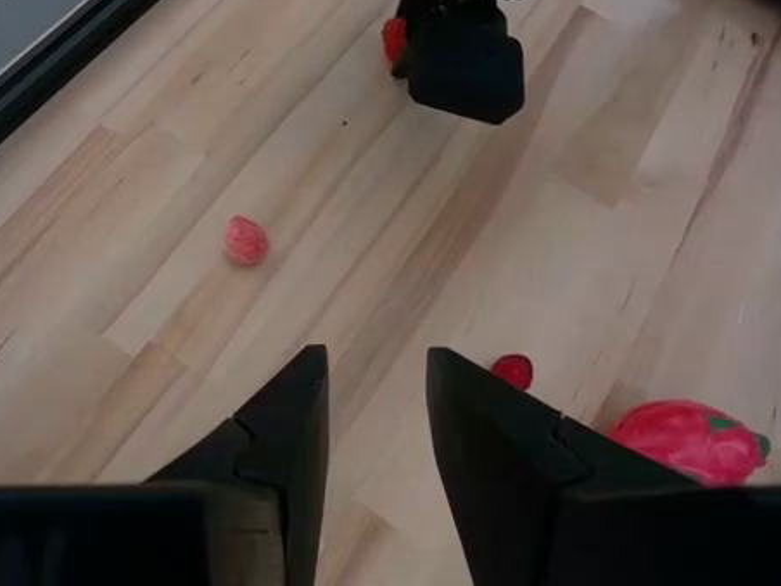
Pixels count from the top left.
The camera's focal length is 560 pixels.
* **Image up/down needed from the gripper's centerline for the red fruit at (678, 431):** Down
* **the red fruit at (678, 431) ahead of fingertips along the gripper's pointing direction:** 0.13m
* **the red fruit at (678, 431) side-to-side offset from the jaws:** Right 0.16m
